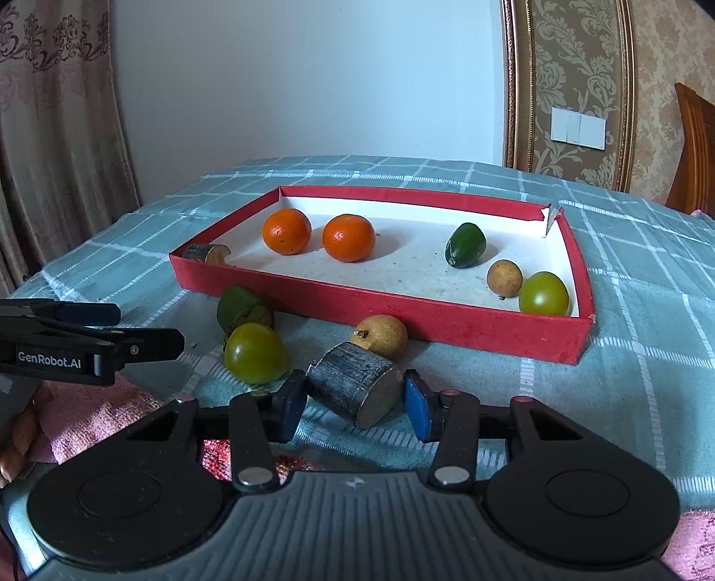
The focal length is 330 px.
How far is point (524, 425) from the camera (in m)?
0.071
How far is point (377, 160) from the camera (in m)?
0.623
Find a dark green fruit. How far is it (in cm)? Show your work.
Location: (464, 245)
Edge pixels: (450, 237), (481, 256)
Apparent span = √((481 − 450)² + (256 − 237)²) = 36 px
Actual span ≈ 2.9 cm
Depth = focal length × actual span / apparent span = 330 × 2.9 / 36 = 26.6 cm
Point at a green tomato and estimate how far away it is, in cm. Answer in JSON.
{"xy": [544, 294], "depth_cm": 18.0}
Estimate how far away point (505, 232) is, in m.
0.307
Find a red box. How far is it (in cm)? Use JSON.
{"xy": [380, 309], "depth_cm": 18.8}
